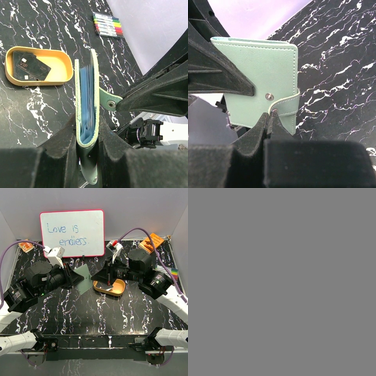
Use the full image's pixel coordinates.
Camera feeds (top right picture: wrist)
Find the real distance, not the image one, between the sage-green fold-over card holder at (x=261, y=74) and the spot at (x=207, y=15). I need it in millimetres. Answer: 76 millimetres
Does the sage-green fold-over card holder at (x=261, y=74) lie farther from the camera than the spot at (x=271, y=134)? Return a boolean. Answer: True
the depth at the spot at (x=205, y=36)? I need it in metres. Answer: 0.159 metres
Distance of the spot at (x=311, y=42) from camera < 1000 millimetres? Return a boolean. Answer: True
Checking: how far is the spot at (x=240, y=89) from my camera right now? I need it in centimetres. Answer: 16.1 centimetres
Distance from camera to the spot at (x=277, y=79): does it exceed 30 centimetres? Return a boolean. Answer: False
